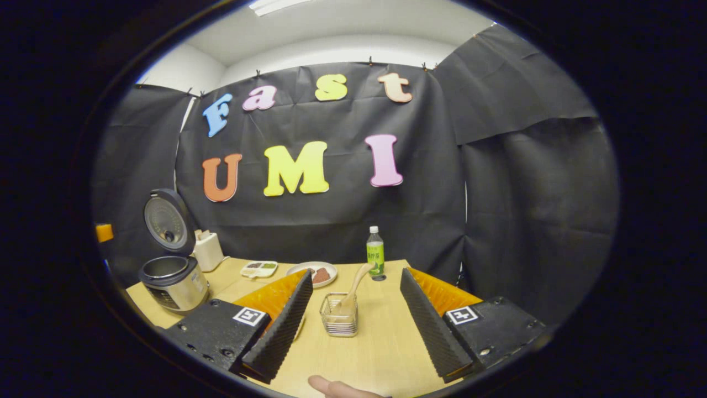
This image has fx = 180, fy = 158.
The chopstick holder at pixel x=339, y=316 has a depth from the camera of 30 cm.
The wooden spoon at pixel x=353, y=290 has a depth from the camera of 38 cm.
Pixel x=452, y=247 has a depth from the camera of 87 cm.
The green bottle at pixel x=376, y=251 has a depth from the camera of 61 cm.
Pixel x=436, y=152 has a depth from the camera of 87 cm.
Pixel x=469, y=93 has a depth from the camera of 65 cm.
